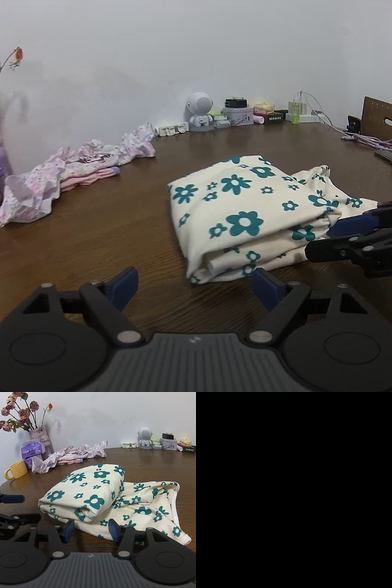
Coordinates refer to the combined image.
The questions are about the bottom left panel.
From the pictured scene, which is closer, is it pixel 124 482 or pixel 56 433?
pixel 124 482

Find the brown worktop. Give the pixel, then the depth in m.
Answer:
(159, 464), 0.365 m

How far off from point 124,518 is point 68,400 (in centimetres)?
77.6

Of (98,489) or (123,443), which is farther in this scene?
(123,443)

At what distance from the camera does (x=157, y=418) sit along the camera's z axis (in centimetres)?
53.5

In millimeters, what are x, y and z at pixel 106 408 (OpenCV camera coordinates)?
(60, -505, 563)

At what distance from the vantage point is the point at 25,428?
0.55 meters

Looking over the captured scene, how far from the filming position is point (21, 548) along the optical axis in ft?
0.16

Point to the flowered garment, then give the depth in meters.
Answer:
(91,496), 0.160 meters

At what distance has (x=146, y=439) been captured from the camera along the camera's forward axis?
1.904ft

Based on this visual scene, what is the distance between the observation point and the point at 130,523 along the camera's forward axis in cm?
16.1

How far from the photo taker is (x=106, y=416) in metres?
0.59

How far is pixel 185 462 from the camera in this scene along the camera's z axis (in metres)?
0.37

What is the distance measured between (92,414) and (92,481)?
0.62m

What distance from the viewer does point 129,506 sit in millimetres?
191

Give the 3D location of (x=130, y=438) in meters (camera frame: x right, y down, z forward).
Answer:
(0.212, -0.330, 0.645)

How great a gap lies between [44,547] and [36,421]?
873mm

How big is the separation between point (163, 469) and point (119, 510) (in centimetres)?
24.7

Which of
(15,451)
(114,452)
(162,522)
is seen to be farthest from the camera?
(15,451)
